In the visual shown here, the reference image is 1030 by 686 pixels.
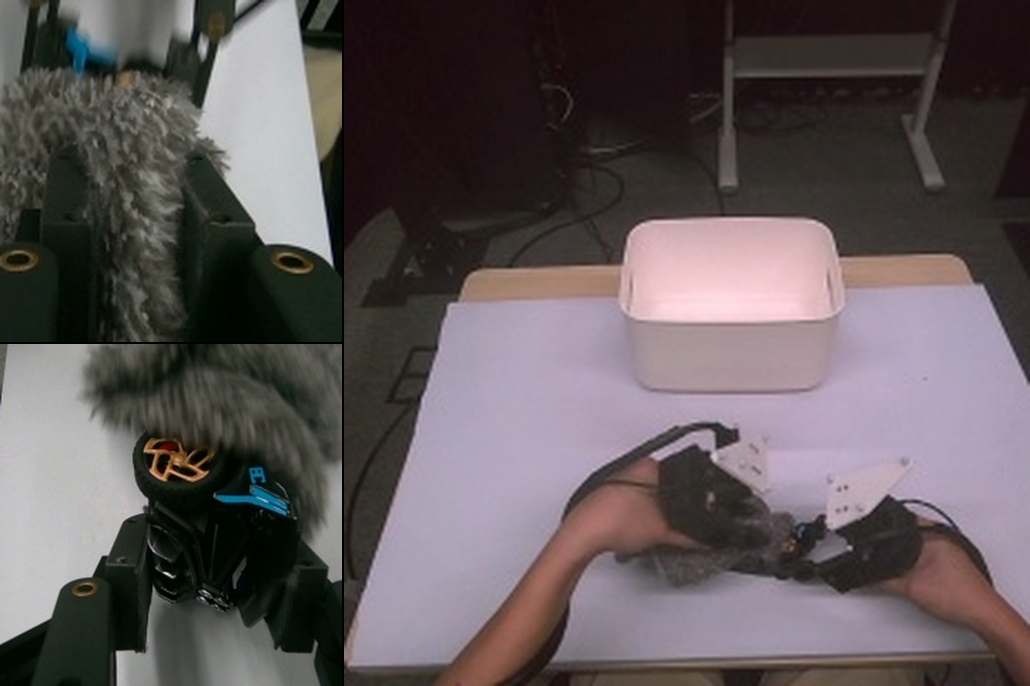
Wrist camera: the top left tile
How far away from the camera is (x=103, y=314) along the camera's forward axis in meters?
0.083

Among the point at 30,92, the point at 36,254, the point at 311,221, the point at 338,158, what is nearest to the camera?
the point at 36,254

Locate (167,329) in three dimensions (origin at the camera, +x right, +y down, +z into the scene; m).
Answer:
(-0.001, 0.026, 0.081)

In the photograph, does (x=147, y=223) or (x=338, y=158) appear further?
(x=338, y=158)

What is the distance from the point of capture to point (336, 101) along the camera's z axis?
1.139 feet

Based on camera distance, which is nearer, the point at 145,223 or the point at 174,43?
the point at 145,223

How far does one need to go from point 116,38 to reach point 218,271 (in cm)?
14.9

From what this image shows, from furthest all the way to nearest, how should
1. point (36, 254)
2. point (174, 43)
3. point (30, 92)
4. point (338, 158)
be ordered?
point (338, 158) > point (174, 43) > point (30, 92) > point (36, 254)

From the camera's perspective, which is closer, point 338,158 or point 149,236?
point 149,236

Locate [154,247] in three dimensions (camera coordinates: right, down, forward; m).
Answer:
(-0.003, 0.013, 0.083)

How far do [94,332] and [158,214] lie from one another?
23 mm

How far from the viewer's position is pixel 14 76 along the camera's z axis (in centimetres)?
19.1

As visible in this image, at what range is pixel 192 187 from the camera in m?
0.087

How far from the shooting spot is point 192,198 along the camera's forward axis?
3.32 inches

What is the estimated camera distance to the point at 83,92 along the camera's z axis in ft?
0.327

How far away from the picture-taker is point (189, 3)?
0.217 m

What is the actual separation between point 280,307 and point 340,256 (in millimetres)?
243

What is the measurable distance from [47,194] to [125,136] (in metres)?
0.018

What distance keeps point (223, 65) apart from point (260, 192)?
0.186 ft

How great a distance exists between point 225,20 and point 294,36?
9.3cm

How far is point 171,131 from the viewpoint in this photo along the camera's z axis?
0.091 metres

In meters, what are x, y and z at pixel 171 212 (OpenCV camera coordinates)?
(0.000, 0.007, 0.087)

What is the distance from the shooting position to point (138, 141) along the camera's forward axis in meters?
0.088
